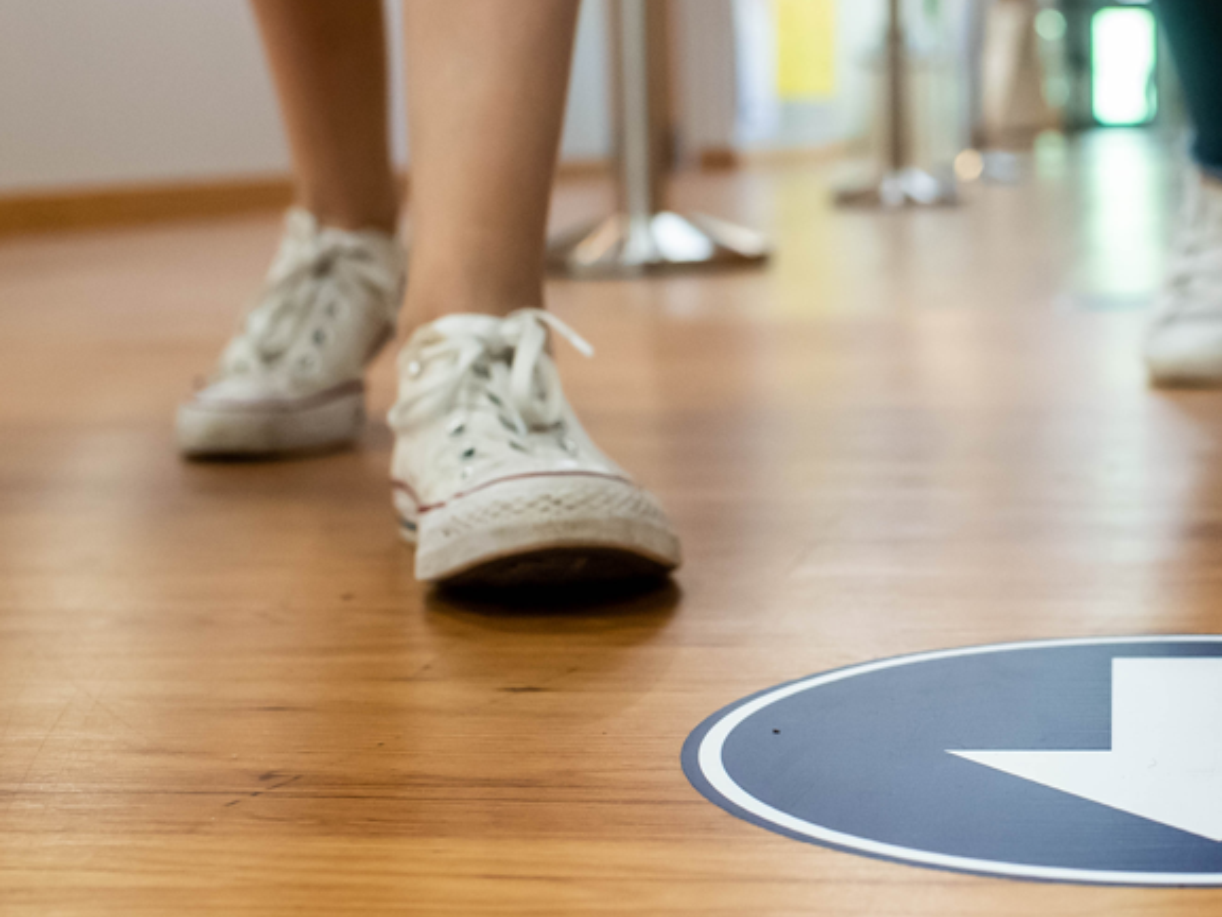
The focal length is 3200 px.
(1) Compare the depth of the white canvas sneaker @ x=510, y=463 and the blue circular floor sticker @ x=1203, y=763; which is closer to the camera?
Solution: The blue circular floor sticker.
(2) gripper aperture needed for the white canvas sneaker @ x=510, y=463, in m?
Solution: 0.100m.
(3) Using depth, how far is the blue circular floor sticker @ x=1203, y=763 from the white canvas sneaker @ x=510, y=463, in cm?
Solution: 34.1cm.
